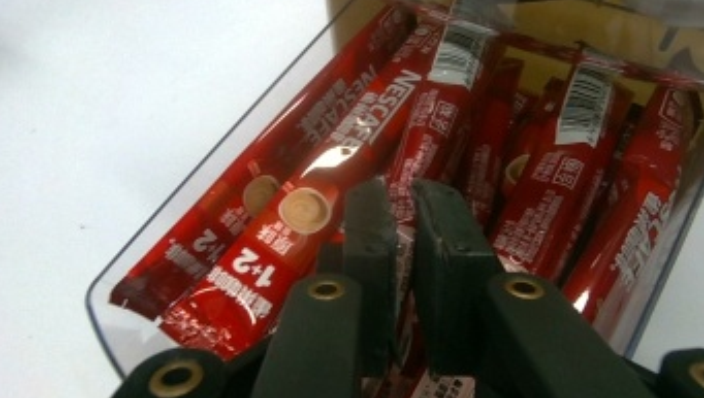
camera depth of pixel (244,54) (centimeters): 28.6
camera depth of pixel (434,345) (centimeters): 7.8
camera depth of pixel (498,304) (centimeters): 6.7
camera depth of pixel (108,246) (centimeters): 20.6
